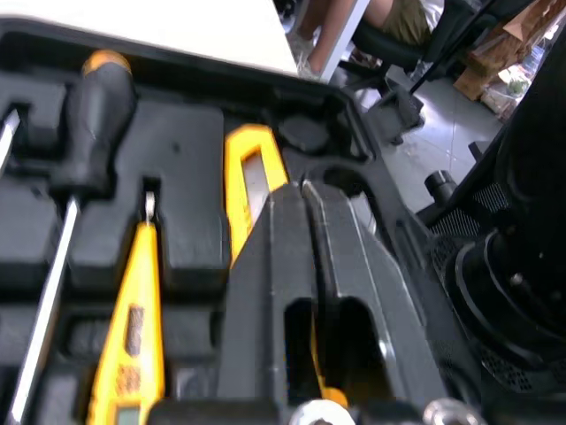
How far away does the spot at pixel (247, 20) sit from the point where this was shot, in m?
Its depth is about 0.33 metres.
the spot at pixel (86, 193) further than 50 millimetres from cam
yes
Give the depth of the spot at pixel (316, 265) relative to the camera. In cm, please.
Somewhere near 6 centimetres.
